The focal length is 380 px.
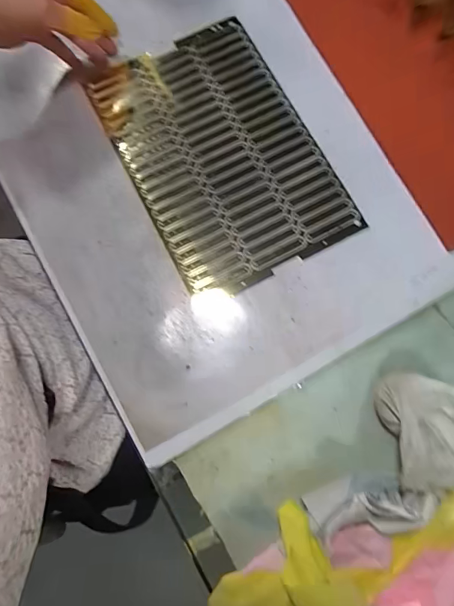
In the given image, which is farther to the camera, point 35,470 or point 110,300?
point 110,300

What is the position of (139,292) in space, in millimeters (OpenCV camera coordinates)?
(-86, -10, 374)

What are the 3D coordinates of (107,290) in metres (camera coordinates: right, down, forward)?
(-0.117, -0.012, 0.374)

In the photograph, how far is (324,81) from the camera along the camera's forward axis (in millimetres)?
439

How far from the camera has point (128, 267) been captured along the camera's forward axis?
381mm

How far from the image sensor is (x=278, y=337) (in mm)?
361

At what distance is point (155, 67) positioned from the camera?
1.456ft

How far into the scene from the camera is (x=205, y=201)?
1.299ft

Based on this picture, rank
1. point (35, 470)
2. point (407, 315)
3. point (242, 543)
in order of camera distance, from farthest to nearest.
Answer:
point (407, 315), point (242, 543), point (35, 470)

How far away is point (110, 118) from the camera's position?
42.4 centimetres

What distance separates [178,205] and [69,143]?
140 millimetres

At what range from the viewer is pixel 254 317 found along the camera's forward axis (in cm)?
36.7

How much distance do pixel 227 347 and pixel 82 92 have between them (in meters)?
0.327

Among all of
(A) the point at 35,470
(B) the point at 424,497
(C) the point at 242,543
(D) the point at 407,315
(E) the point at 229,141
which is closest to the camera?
(A) the point at 35,470

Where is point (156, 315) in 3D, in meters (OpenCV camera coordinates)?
(-0.068, 0.012, 0.367)

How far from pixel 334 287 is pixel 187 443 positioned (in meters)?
0.205

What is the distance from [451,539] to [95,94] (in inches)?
21.72

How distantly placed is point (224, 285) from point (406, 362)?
191 mm

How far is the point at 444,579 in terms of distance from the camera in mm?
290

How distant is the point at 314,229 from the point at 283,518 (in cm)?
27.4

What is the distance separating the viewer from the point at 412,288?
37.6 cm

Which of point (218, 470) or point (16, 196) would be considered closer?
point (218, 470)

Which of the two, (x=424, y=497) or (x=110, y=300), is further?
(x=110, y=300)
